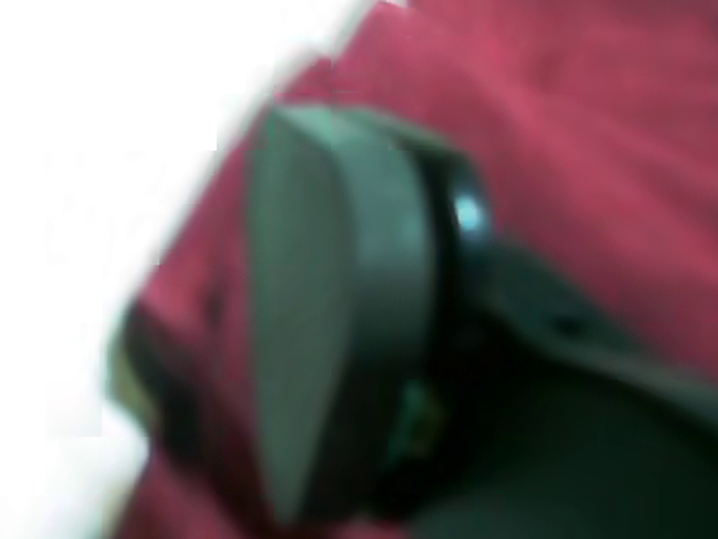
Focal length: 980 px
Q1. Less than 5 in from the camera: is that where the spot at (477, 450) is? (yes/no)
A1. Yes

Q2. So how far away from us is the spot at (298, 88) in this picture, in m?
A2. About 0.215 m from the camera.

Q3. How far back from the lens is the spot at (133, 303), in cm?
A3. The spot at (133, 303) sits about 18.4 cm away.

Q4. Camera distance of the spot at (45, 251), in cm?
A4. About 18.3 cm.

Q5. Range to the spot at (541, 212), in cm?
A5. It's about 21.8 cm away.

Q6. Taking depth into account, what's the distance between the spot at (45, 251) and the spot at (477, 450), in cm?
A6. Roughly 11.8 cm in a straight line.

